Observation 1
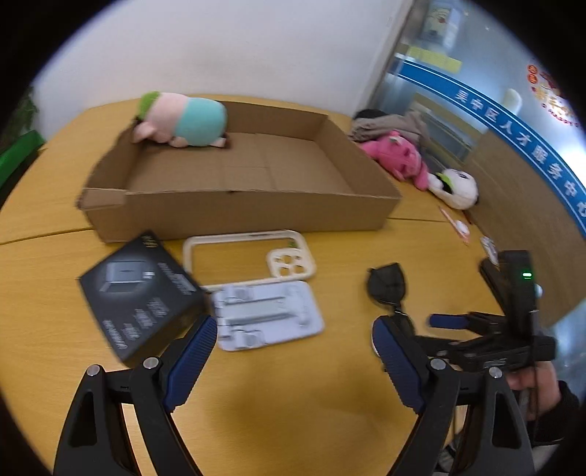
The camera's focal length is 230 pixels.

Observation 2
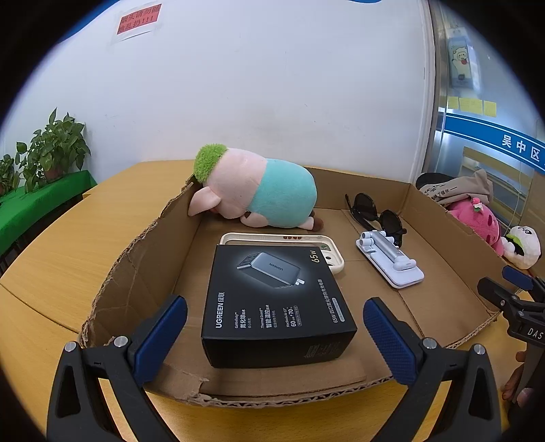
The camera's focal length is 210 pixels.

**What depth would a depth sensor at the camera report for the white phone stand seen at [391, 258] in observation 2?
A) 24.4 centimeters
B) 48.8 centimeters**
A

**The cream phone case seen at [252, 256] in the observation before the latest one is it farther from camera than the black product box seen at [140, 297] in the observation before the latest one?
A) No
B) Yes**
B

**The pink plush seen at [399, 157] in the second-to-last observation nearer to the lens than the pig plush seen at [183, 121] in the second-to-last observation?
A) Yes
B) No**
B

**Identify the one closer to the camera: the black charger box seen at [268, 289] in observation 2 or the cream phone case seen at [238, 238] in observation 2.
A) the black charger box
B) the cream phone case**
A

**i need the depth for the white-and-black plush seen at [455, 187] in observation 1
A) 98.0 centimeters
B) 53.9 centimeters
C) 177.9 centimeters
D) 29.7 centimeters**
B

